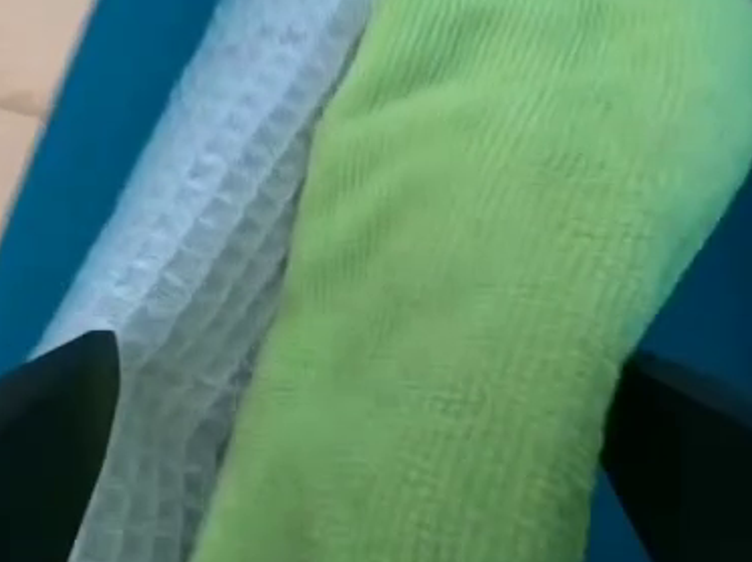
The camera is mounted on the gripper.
If the cloth located at <176, 285> were shoved to the right across the picture, would it head toward the middle or the edge?
the middle
If a crop mistakenly cut the part of the cloth located at <176, 285> out of the photo, which half was removed, right or left?
left
